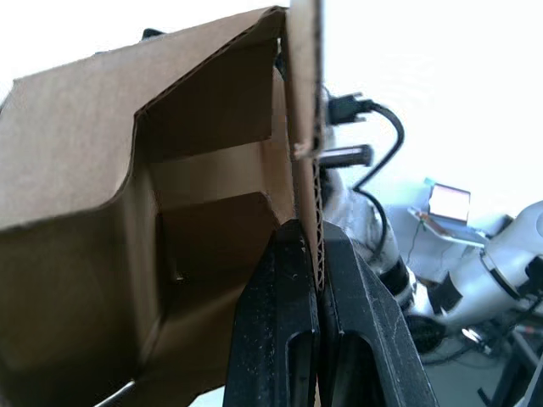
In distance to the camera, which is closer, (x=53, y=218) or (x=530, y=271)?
(x=53, y=218)

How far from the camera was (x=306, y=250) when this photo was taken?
0.074m

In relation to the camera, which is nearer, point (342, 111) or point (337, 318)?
point (337, 318)

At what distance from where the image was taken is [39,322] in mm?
80

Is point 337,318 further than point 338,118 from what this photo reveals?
No

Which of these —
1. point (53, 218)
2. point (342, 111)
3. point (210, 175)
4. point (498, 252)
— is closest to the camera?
point (53, 218)

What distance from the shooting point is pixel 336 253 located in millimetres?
73

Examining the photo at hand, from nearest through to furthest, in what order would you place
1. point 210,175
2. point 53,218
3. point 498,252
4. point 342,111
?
point 53,218 → point 210,175 → point 342,111 → point 498,252

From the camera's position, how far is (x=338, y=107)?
0.780ft

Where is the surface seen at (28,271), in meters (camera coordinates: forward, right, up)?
(0.074, -0.055, -0.016)

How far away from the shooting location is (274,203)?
0.165 metres

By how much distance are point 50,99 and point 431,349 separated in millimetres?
435

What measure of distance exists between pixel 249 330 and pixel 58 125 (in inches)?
2.03

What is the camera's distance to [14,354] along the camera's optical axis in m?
0.079

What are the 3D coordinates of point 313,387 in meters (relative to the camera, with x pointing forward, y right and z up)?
(0.063, 0.008, -0.035)

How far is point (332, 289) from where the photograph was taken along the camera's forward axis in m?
0.065

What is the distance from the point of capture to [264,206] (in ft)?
0.540

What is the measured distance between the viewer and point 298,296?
0.064m

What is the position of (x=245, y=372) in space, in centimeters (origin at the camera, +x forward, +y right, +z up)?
(5.6, -0.4, -2.9)

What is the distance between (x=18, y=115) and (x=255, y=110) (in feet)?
0.253

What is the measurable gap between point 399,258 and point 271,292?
0.985 feet

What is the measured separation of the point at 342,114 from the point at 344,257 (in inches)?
7.25
